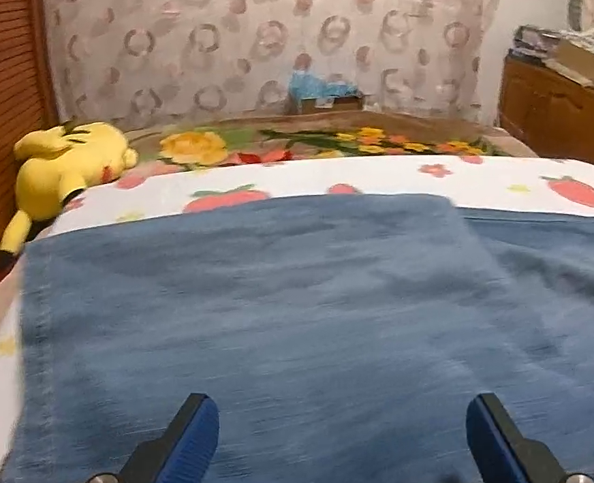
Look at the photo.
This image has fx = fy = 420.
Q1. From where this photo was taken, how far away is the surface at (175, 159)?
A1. Approximately 112.1 centimeters

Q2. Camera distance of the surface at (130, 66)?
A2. Approximately 184.5 centimeters

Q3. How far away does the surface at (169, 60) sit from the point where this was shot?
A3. Approximately 186.6 centimeters

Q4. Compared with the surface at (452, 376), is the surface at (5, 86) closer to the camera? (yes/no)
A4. No

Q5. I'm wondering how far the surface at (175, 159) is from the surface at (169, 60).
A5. Approximately 103.5 centimeters

